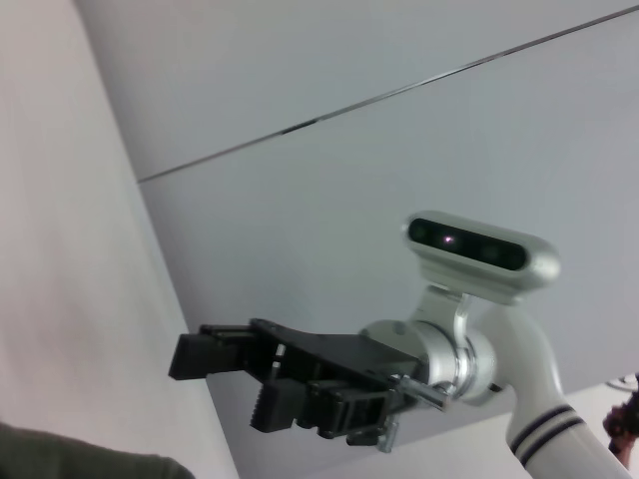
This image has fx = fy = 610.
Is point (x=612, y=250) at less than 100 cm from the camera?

Yes

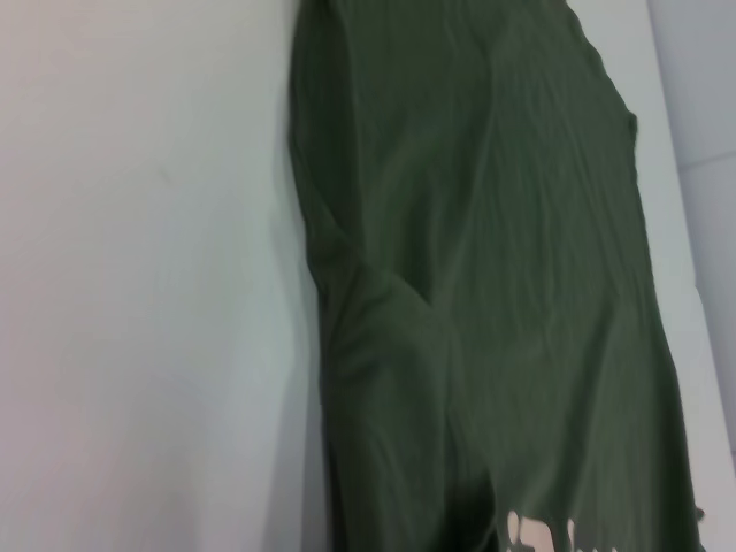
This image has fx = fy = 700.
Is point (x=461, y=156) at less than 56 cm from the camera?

Yes

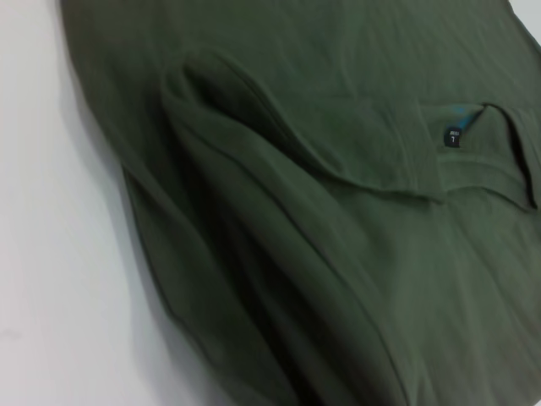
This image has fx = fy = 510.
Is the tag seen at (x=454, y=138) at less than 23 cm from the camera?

No

